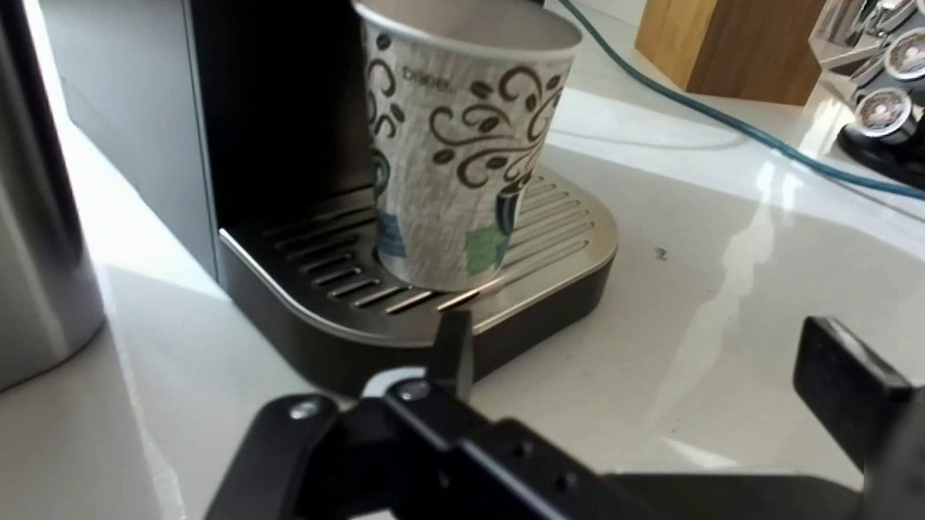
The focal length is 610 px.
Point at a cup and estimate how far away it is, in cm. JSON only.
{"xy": [465, 143], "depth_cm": 22.1}
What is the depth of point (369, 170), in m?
0.321
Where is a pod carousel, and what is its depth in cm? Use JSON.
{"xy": [915, 86], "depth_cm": 59.0}
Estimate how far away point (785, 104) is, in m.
0.766
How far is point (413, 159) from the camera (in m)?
0.228
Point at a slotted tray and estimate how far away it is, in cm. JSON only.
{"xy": [555, 276], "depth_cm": 30.1}
